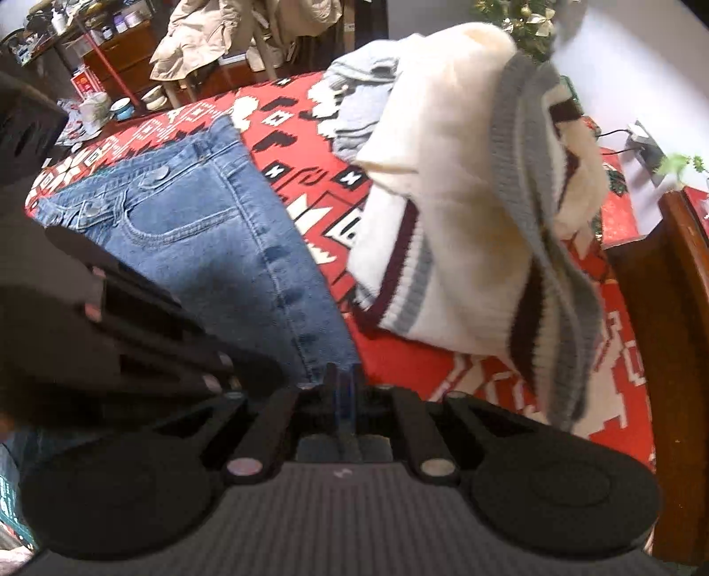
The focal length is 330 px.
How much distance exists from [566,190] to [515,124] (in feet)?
0.138

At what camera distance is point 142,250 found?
230 millimetres

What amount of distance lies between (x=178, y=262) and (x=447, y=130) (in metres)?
0.202

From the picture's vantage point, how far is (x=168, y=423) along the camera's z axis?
0.068 m

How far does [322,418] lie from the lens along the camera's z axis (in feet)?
0.300

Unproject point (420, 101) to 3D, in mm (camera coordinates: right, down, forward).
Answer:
(51, -125, 186)

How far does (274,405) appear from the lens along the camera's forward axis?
0.084 metres

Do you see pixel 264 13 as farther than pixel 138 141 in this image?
Yes

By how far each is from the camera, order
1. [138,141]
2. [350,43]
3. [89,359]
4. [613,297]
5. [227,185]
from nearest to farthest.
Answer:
[89,359] → [613,297] → [227,185] → [138,141] → [350,43]

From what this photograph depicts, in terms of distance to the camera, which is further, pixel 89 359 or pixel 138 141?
pixel 138 141

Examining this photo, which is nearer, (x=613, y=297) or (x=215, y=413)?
(x=215, y=413)

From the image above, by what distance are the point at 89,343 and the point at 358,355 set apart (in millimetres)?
136

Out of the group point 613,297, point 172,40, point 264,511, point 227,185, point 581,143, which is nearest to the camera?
point 264,511

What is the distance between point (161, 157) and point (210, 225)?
5.64 inches

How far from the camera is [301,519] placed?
0.042m

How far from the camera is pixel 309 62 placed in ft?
4.057

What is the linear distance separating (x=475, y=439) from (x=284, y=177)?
0.810 ft

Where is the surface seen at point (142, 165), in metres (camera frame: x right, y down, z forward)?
(-0.216, -0.138, 0.290)

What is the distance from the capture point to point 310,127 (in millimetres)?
287

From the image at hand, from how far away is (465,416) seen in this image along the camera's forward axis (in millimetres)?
74

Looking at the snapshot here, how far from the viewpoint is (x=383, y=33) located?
42.94 inches

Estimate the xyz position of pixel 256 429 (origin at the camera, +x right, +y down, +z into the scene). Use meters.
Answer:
(-0.020, 0.032, 0.070)

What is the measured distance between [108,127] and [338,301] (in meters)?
2.042
